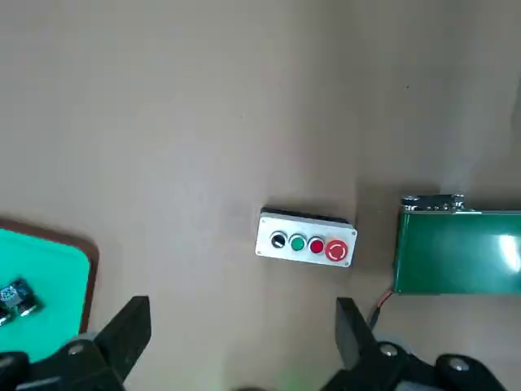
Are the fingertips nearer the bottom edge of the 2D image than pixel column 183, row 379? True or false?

False.

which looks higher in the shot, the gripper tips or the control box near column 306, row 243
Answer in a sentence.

In the shot, the control box near column 306, row 243 appears higher than the gripper tips.

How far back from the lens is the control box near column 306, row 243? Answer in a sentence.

The image puts the control box near column 306, row 243 at a depth of 549 mm.

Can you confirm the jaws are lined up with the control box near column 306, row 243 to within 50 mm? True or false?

False

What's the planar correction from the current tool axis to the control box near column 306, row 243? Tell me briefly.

Move 79 mm right and 74 mm down.

